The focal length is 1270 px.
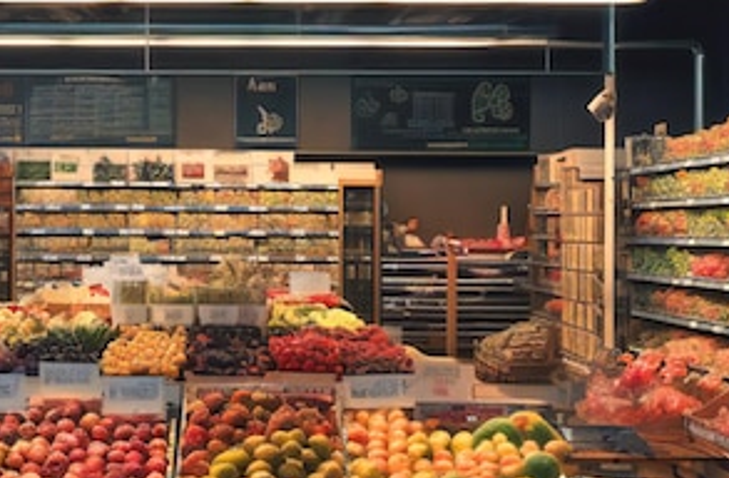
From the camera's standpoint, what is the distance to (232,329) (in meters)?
6.83

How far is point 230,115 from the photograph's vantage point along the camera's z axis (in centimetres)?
1550

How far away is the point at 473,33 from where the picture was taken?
13.8m

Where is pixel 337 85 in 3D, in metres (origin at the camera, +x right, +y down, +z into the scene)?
(-0.34, -1.86, 15.63)

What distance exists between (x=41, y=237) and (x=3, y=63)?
2718 millimetres

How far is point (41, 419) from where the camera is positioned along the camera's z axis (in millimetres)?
4434

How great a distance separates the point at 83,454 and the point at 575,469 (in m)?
1.81

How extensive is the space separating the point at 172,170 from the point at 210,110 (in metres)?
1.61

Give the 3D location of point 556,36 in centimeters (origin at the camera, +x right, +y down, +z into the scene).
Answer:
(216, -231, 1499)

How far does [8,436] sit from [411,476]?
4.56 feet

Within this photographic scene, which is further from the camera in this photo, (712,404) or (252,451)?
(712,404)

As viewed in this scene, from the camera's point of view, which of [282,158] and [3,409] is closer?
[3,409]

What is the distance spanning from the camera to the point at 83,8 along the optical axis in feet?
48.1

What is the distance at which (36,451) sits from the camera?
13.3 feet

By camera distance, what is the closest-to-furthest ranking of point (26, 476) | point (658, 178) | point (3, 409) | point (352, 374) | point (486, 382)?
point (26, 476)
point (3, 409)
point (352, 374)
point (486, 382)
point (658, 178)

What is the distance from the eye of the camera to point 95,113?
49.9ft

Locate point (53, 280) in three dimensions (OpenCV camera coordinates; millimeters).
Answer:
(-3456, 453, 13866)

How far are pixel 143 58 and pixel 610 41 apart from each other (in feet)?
19.5

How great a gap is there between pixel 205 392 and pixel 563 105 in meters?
11.7

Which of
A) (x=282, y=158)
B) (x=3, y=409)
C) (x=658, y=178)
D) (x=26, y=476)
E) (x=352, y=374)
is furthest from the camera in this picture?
(x=282, y=158)

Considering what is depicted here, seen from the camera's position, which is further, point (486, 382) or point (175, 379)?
point (486, 382)

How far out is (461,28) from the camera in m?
14.0

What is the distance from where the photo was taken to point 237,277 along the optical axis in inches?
330
